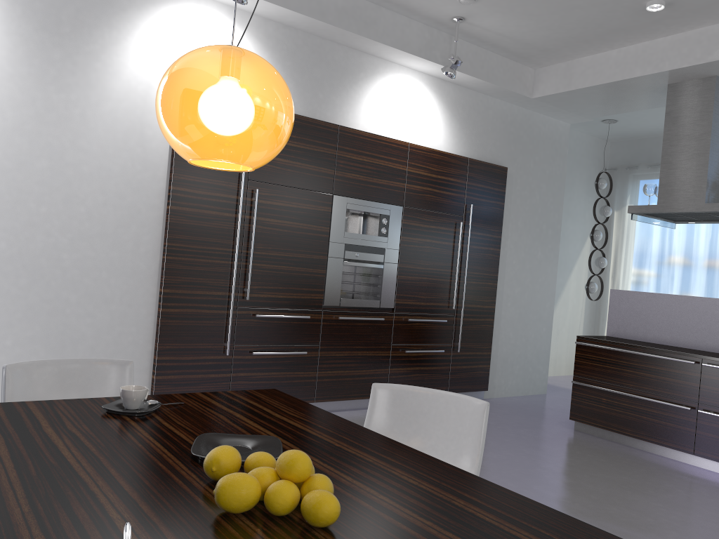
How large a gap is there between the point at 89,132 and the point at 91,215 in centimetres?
56

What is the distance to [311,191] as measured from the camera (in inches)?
205

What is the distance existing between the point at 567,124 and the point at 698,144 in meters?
2.08

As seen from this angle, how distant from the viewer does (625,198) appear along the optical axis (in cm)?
902

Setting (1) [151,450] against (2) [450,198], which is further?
(2) [450,198]

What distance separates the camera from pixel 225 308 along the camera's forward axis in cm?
481

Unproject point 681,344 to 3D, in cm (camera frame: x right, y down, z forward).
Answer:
(276, 65, 534)

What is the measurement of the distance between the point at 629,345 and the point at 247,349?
316cm

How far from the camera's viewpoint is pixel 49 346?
4.15m

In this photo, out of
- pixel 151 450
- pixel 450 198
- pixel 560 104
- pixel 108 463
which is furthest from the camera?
pixel 560 104

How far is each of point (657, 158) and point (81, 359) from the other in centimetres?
837

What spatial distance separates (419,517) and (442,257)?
494 cm

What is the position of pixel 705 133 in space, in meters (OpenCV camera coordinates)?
(2.98, -1.17, 5.36)

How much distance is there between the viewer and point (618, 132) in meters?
8.75

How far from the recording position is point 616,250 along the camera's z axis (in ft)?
29.7

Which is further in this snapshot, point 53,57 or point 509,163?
point 509,163

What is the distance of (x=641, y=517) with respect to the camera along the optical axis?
3586 mm

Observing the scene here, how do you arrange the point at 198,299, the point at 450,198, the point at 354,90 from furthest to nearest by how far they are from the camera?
the point at 450,198 → the point at 354,90 → the point at 198,299

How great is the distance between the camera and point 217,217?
4733 mm

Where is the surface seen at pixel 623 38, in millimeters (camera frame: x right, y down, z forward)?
(2318, -2028, 5474)

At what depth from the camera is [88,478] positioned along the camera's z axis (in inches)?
53.3

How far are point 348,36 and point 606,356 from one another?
3493 millimetres

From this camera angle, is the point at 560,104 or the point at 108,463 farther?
the point at 560,104
